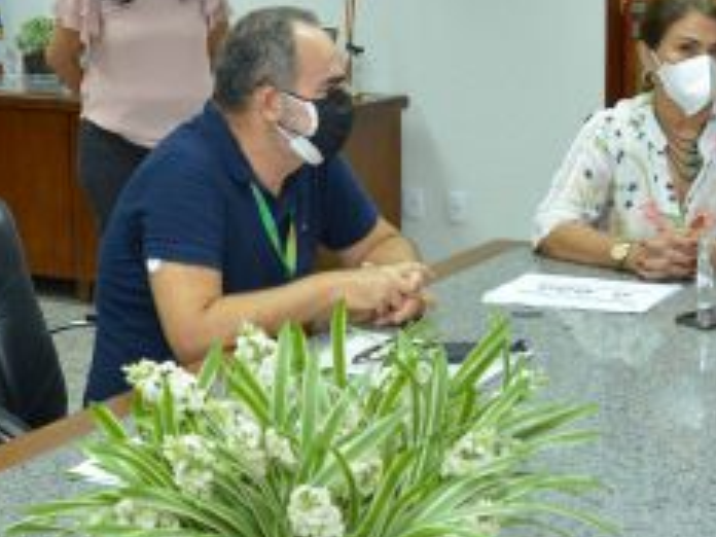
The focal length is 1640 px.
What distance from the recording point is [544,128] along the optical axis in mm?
5762

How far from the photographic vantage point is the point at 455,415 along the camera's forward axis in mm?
1320

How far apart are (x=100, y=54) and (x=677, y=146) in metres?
1.92

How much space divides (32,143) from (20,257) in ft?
10.4

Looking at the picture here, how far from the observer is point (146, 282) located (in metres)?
2.63

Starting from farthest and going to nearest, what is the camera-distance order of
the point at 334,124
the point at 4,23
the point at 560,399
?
the point at 4,23 > the point at 334,124 > the point at 560,399

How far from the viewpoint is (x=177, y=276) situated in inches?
98.7

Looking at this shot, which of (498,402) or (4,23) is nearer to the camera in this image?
(498,402)

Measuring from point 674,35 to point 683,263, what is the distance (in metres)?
0.50

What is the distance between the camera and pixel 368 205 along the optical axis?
3.09m

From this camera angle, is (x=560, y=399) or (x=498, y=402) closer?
(x=498, y=402)

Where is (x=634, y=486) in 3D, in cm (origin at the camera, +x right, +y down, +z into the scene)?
(31, 24, 181)

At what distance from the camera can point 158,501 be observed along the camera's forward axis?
49.9 inches

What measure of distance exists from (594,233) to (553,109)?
8.69 ft

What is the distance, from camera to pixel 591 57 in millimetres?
5612

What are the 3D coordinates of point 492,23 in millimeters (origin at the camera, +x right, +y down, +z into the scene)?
(471, -862, 5783)

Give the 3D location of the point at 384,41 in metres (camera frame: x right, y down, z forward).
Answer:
(0.10, -0.82, 6.01)

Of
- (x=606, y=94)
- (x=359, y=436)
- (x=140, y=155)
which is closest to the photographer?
(x=359, y=436)

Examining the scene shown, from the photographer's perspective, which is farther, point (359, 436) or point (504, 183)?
point (504, 183)

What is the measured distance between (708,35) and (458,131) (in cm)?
280

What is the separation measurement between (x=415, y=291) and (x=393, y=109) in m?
3.35

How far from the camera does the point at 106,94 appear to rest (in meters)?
4.63

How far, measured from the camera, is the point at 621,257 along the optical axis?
9.99ft
